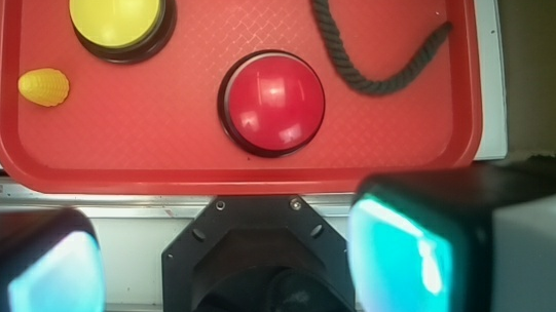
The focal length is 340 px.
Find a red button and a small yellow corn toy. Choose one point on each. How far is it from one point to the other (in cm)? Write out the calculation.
Red button: pixel (270, 104), depth ≈ 24.9 cm
Small yellow corn toy: pixel (42, 88), depth ≈ 24.8 cm
Offset across the image ≈ 17.0 cm
Depth offset = 24.9 − 24.8 = 0.1 cm
Straight-line distance = √(offset across the image² + depth offset²) = √(17.0² + 0.1²) = 17.0 cm
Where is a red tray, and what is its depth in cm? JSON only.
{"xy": [226, 162], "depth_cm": 28.0}
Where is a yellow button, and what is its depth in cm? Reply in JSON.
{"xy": [117, 5], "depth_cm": 25.0}
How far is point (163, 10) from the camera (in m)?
0.260
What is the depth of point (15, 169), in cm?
26.4
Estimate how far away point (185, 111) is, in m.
0.281
